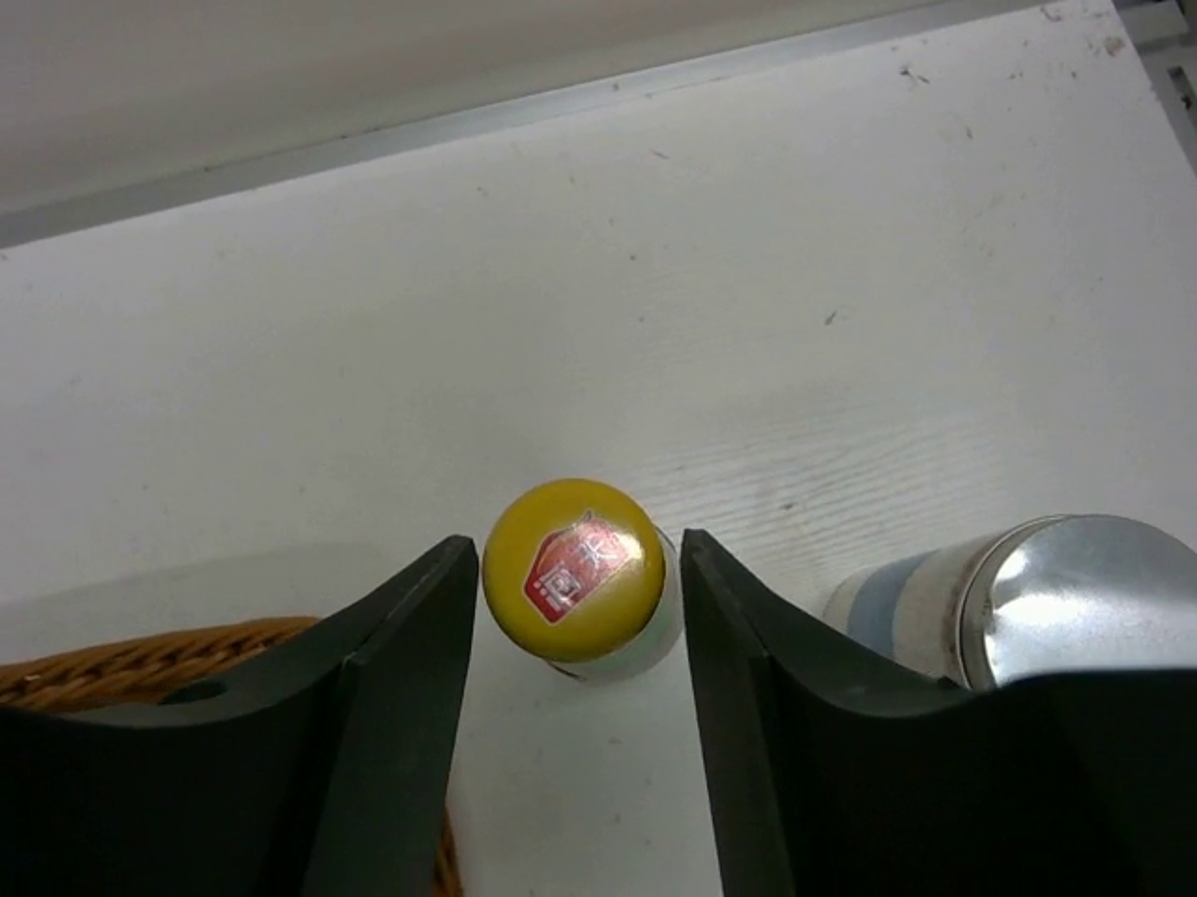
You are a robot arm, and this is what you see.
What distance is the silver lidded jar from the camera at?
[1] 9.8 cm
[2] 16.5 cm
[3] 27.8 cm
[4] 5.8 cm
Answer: 2
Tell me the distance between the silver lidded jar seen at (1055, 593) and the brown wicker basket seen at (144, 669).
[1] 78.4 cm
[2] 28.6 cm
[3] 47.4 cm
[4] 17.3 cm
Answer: 2
